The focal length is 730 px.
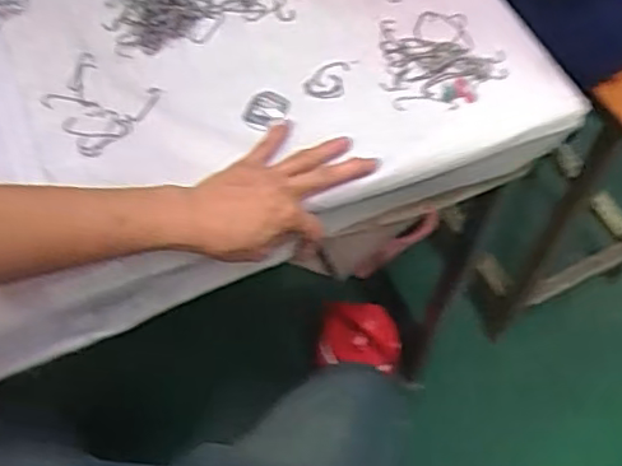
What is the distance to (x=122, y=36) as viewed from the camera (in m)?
0.646

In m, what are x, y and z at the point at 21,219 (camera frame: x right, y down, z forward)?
(-0.181, -0.008, 0.453)

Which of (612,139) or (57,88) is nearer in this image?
(57,88)

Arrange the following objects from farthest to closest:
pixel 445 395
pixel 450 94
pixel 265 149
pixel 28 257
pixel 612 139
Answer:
1. pixel 445 395
2. pixel 612 139
3. pixel 450 94
4. pixel 265 149
5. pixel 28 257

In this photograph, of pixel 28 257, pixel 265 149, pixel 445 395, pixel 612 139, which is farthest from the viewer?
pixel 445 395

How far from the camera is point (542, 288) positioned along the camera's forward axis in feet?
4.145

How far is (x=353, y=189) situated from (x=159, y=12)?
24.6 centimetres

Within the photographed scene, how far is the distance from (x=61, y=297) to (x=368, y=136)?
0.274 m

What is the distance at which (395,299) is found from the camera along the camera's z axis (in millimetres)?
1207

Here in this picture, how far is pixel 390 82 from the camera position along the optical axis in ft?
2.098

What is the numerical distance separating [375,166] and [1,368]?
33.1 cm

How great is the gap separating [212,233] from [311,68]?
0.202 metres

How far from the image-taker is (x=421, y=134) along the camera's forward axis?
613mm

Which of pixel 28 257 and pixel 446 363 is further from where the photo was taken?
pixel 446 363

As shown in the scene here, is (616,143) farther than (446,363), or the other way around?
(446,363)

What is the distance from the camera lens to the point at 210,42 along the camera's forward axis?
2.131ft

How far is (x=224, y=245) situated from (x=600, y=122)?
1.923 feet

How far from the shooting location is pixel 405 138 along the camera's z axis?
0.613 m

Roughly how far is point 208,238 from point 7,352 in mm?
187

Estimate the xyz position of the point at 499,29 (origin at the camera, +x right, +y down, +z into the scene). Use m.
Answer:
(0.170, -0.184, 0.663)

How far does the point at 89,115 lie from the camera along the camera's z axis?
60.6cm

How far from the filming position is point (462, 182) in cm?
64.8

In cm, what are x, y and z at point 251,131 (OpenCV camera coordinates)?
(-4.9, -8.4, 60.6)
